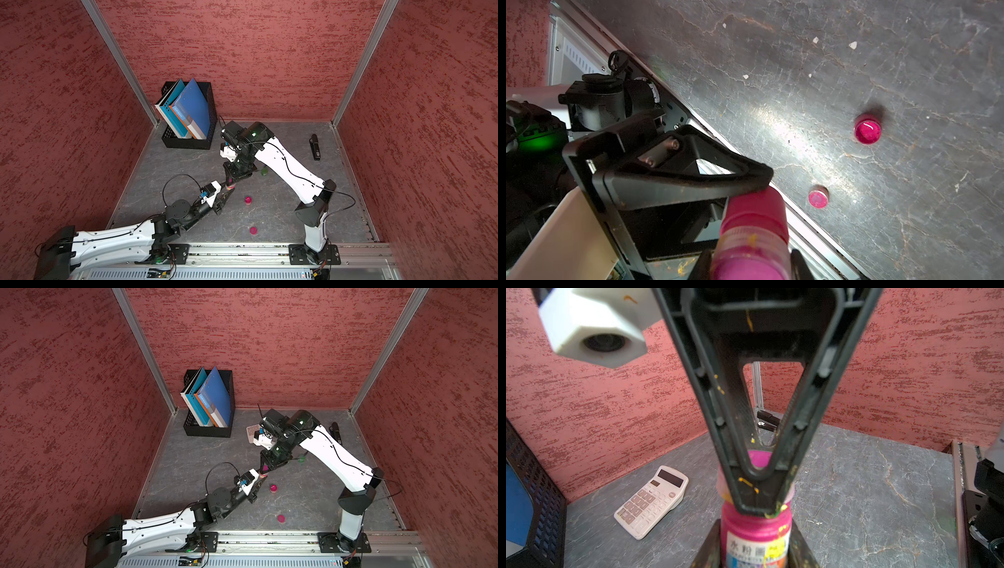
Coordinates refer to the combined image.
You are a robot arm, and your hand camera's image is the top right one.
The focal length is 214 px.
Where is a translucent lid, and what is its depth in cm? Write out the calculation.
Pixel: (752, 276)
Edge pixels: (710, 267), (790, 267)
Span in the image = 790 - 710 = 80 px
Physical span: about 3.1 cm
Depth = focal length * physical span / span in the image = 214 * 3.1 / 80 = 8.3 cm
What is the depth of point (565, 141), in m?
0.204
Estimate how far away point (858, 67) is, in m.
0.282
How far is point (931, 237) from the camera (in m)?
0.310
